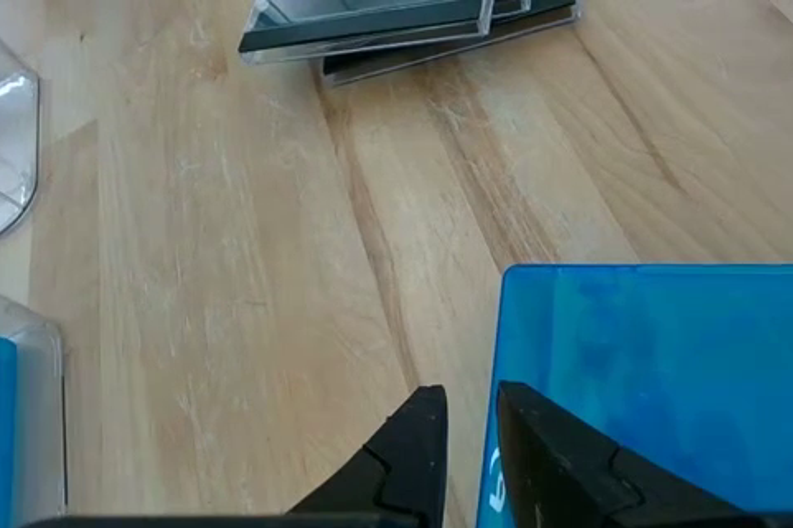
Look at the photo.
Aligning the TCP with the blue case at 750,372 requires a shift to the right.
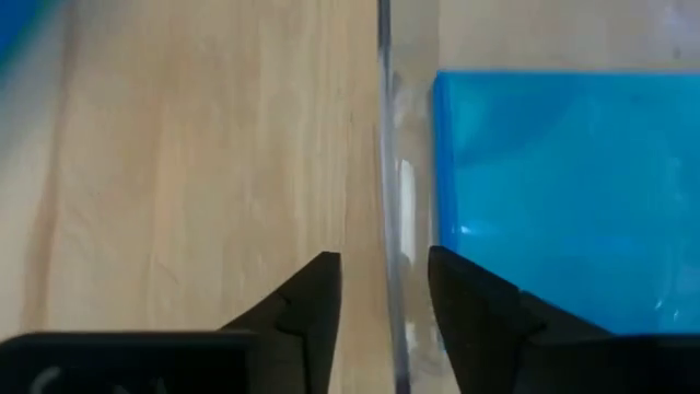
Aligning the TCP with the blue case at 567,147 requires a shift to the right.
